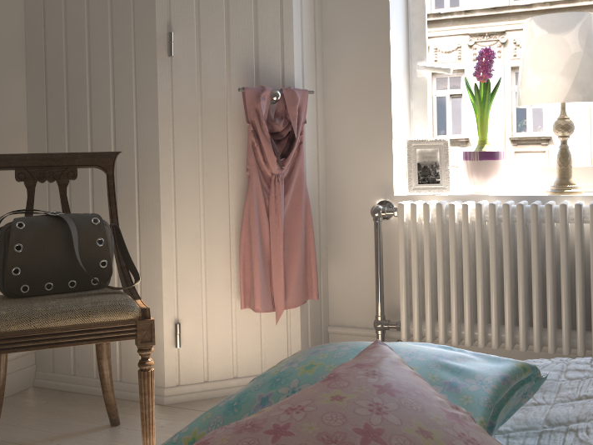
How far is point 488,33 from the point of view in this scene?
2.94 meters

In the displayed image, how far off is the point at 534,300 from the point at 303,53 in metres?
1.24

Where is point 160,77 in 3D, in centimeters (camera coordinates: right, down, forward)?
(-48, -51, 256)

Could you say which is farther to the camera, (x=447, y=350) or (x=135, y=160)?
(x=135, y=160)

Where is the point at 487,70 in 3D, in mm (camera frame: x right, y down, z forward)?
(737, -585, 2789)

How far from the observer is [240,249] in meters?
2.65

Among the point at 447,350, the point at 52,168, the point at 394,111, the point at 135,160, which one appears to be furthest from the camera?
the point at 394,111

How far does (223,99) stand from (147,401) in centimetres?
110

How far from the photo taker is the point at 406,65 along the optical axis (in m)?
3.05

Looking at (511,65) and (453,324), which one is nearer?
(453,324)

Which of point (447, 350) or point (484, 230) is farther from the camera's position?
point (484, 230)

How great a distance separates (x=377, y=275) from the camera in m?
2.86

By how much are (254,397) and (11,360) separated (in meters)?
2.24

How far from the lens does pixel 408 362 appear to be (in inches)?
32.8

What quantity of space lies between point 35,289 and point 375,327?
1.32 m

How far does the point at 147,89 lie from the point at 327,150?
2.65ft

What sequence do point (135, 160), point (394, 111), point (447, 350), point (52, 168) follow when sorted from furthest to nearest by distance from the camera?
1. point (394, 111)
2. point (135, 160)
3. point (52, 168)
4. point (447, 350)

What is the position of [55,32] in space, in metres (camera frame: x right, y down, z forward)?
(-0.91, -0.71, 2.73)

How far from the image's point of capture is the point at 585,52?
253cm

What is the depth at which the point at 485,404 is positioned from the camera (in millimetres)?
774

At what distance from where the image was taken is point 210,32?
2604 millimetres

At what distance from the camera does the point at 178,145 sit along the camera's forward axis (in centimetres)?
260

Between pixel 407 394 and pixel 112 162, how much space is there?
2.00m
